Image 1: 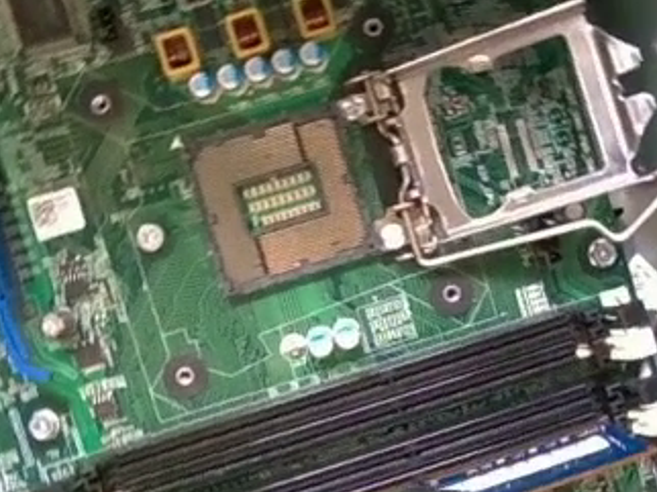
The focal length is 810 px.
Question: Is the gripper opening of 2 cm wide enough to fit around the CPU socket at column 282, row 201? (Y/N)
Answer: N

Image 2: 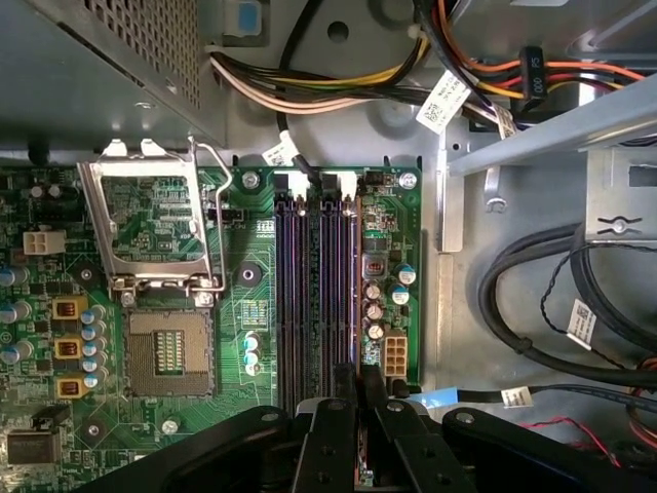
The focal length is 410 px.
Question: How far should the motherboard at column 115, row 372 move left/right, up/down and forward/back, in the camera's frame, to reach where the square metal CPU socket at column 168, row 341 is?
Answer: right by 2.6 cm / up by 1.5 cm / back by 0.1 cm

